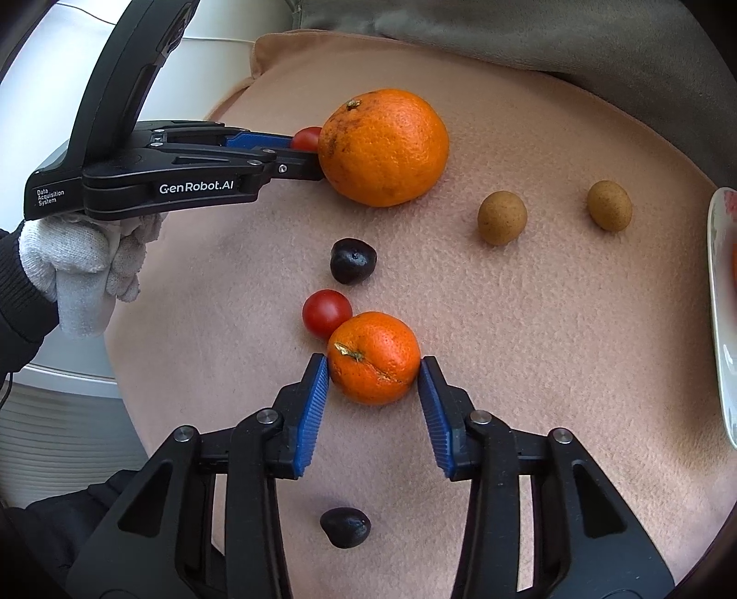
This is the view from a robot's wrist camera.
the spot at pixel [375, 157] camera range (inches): 4.7
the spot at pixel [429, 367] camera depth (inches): 4.1
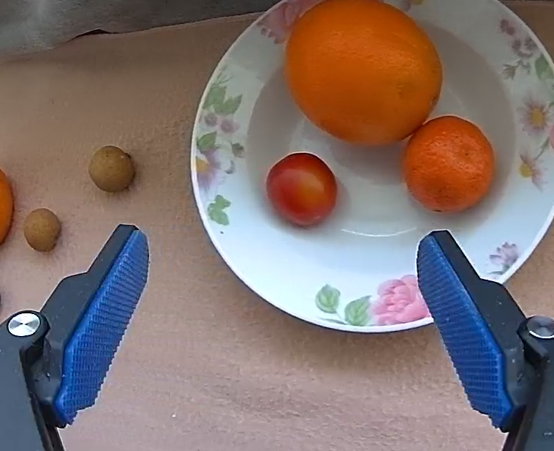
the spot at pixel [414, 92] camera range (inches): 6.5
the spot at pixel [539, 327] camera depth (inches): 3.0
